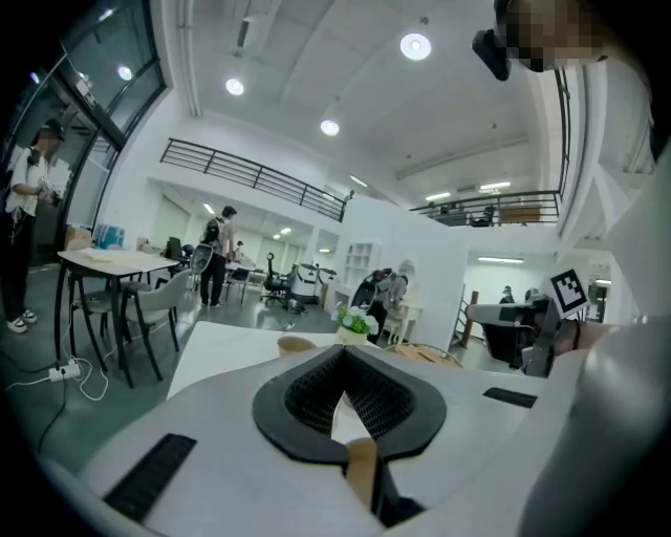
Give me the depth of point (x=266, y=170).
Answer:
Close to 4.14 meters.
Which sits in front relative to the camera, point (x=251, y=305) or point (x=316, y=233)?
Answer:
The closer one is point (x=251, y=305).
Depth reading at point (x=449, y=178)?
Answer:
Somewhere near 5.51 meters.
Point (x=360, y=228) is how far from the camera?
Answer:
It's 4.45 meters away.
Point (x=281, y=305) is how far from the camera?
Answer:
It's about 3.44 meters away.
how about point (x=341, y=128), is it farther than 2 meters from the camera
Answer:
yes
